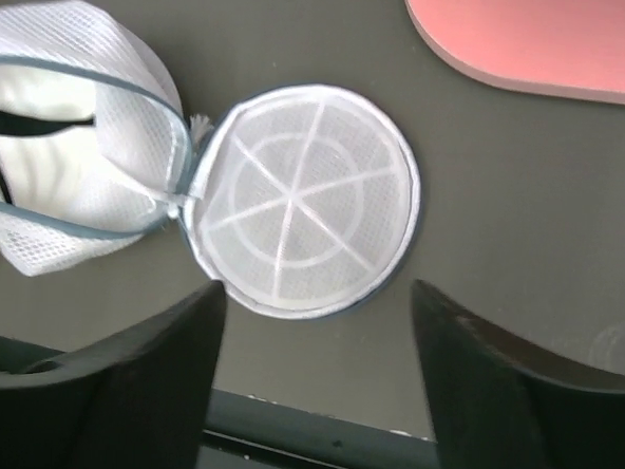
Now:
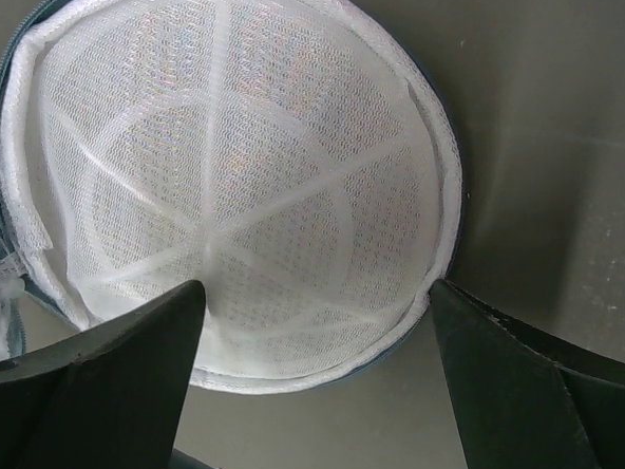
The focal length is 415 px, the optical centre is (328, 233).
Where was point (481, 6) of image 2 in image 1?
[402, 97]
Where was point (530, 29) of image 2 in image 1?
[425, 107]
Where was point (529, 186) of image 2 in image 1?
[433, 181]
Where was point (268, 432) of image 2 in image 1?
[289, 357]
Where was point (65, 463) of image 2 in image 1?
on the gripper
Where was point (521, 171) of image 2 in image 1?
[428, 174]
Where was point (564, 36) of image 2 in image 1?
[441, 110]
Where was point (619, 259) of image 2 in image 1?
[479, 212]
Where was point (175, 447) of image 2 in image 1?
[215, 389]
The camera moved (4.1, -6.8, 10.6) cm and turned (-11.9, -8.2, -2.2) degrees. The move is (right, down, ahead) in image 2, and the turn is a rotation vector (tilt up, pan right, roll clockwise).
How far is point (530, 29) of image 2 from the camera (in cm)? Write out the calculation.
Same point in image 1: (425, 107)
Lens distortion: small
With the camera's turn undone = (425, 107) rotated by (11.9, 8.2, 2.2) degrees = (510, 1)
Parallax in y = 1 - 29 = -28 px
Pixels from centre = 1 - 233 = -232 px
Depth = (focal length * move down - pixels from centre * move ahead) / parallax = (415 * (-6.8) - (-232) * 10.6) / (-28) = (-2822 - (-2459.2)) / (-28) = -362.8 / (-28) = 13.0 cm
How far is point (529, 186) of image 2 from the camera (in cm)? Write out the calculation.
Same point in image 1: (433, 181)
Lens distortion: small
With the camera's turn undone = (433, 181) rotated by (11.9, 8.2, 2.2) degrees = (510, 90)
Parallax in y = 90 - 186 = -96 px
Pixels from centre = 90 - 233 = -143 px
Depth = (focal length * move down - pixels from centre * move ahead) / parallax = (415 * (-6.8) - (-143) * 10.6) / (-96) = (-2822 - (-1515.8)) / (-96) = -1306.2 / (-96) = 13.6 cm
